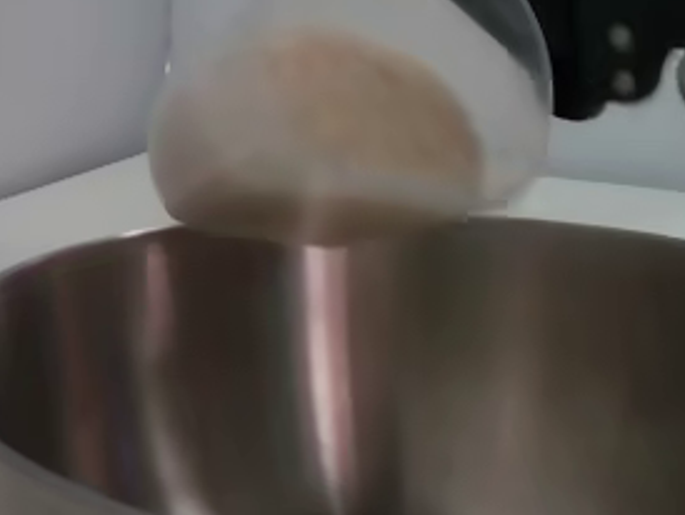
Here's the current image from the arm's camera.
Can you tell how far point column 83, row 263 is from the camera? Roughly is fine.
15 in or so.
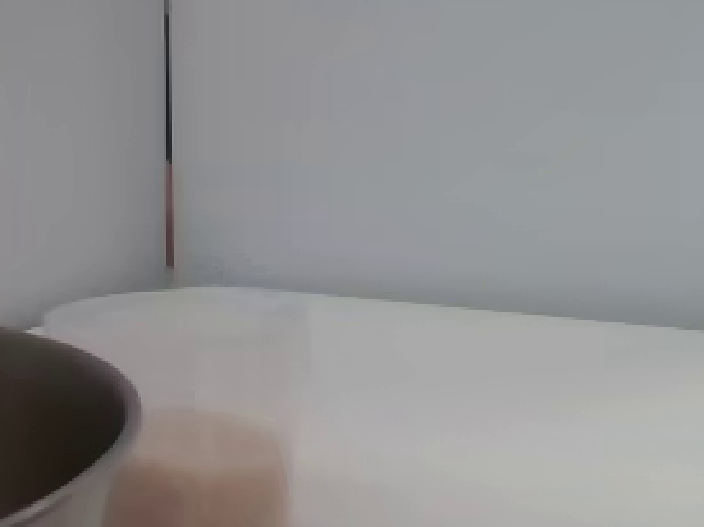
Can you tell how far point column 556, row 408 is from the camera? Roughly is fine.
25 in or so.
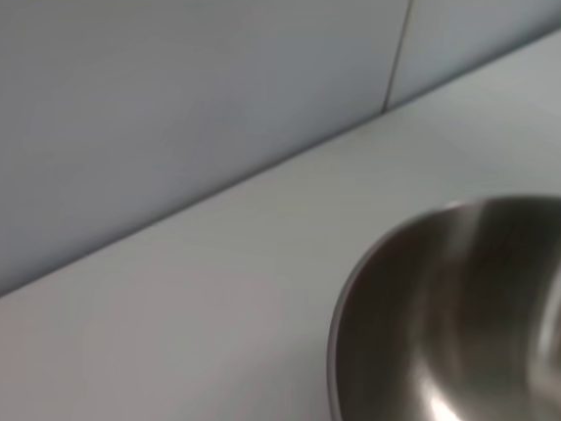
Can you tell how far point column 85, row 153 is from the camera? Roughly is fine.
13 in or so.
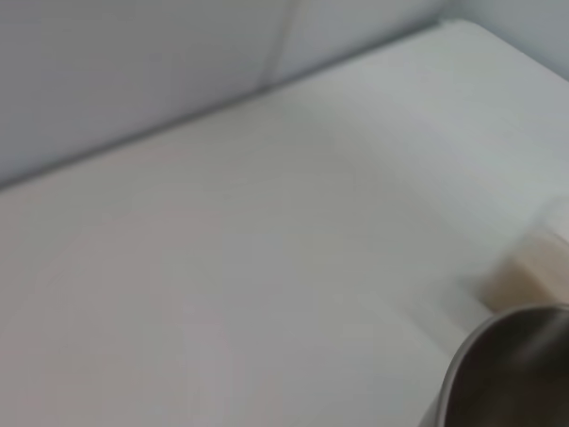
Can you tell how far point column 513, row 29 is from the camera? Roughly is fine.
28 in or so.
